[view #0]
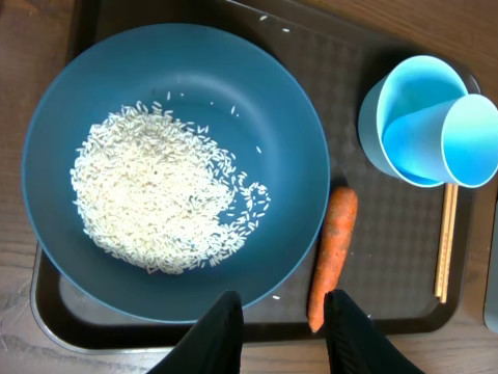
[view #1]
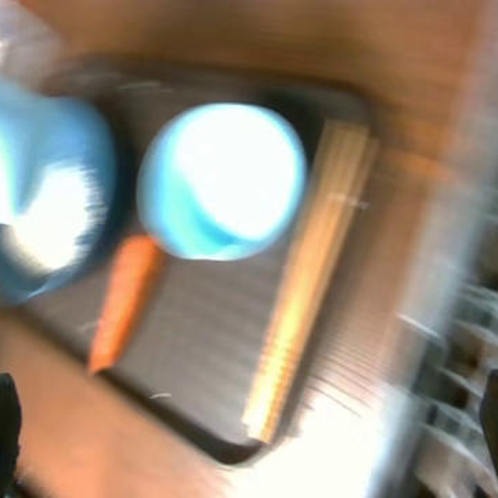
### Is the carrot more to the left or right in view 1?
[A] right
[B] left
[B]

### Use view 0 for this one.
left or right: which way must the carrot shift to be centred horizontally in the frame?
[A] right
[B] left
[B]

